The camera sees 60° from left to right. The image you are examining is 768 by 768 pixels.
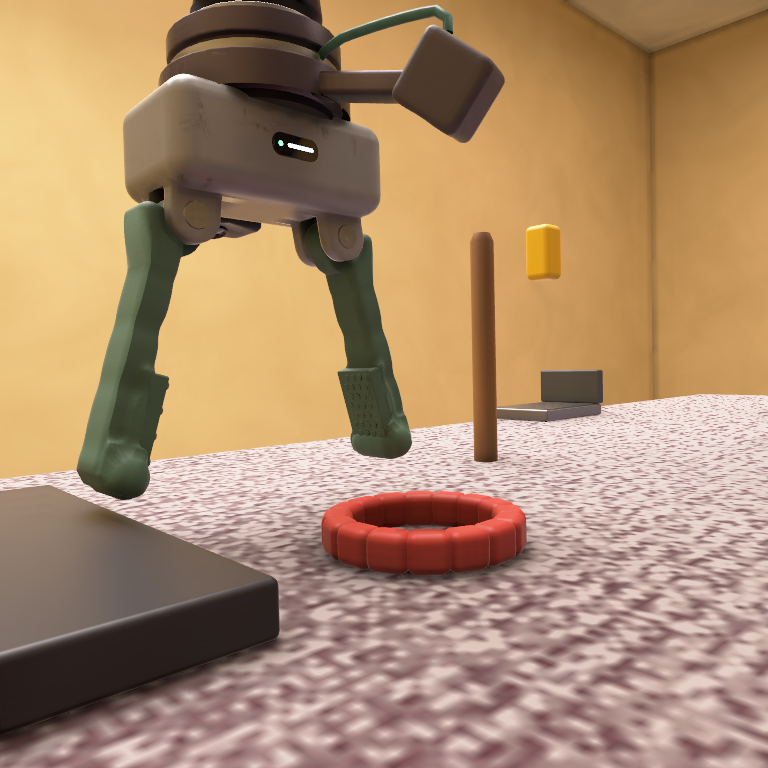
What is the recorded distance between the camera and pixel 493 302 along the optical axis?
389 mm

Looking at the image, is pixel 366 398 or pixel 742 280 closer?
pixel 366 398

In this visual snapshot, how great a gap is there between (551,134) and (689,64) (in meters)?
1.182

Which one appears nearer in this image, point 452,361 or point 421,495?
point 421,495

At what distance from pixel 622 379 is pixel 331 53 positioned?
3.714 meters

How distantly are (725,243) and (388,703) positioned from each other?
4039 mm

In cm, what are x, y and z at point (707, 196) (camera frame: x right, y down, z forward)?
(179.4, -104.0, 366.5)

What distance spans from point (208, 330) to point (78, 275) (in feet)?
1.297

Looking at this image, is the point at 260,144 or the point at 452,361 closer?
the point at 260,144

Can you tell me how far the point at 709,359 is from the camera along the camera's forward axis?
145.35 inches

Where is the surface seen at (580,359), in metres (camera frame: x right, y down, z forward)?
(1.011, -0.126, 3.400)

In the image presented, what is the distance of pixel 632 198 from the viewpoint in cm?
375.3

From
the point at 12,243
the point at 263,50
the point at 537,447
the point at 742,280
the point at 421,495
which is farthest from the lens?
the point at 742,280

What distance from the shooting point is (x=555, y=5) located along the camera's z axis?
3.224 meters

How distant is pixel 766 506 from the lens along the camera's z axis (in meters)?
0.260

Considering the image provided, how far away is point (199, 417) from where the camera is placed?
1985 mm

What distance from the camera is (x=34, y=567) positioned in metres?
0.156

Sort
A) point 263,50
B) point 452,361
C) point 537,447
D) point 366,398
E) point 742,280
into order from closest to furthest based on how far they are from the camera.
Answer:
point 263,50
point 366,398
point 537,447
point 452,361
point 742,280

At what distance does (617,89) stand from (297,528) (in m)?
4.000

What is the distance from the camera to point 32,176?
1.673m

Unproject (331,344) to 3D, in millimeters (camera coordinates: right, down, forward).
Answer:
(-184, -139, 2317)

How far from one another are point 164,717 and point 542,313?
318.4cm

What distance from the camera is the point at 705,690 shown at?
0.389ft
